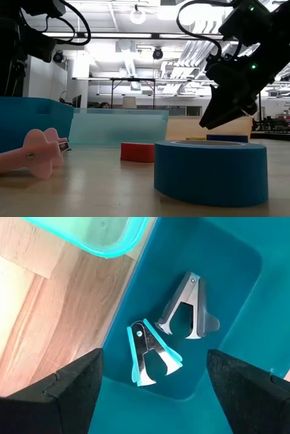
Measured at the fingertips, my distance to the grey remover @ column 190, row 290 is 3 inches.
In the wrist camera view, aligning the jaws with the teal bin @ column 245, row 301 takes a move of 4 inches right and 1 inch up.
The camera sees the blue remover @ column 150, row 342 at a depth of 7 inches.
